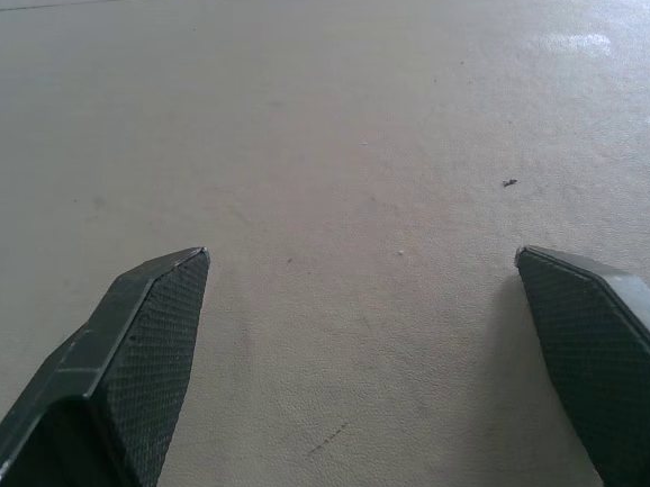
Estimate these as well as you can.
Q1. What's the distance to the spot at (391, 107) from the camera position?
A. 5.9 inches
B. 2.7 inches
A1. A.

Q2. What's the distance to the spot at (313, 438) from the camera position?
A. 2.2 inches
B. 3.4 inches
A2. B.

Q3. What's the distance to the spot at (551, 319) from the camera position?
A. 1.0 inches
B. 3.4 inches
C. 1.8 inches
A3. B.

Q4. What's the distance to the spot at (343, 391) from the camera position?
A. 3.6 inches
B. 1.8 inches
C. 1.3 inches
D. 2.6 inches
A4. A.

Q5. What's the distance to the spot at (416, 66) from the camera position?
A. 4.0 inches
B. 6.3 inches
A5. B.

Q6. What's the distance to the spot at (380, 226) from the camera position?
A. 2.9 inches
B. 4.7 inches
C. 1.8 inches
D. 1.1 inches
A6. B.

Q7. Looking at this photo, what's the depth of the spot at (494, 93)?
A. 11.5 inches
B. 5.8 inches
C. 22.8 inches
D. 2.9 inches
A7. B.

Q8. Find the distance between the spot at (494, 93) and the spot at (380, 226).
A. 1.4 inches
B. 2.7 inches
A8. B.

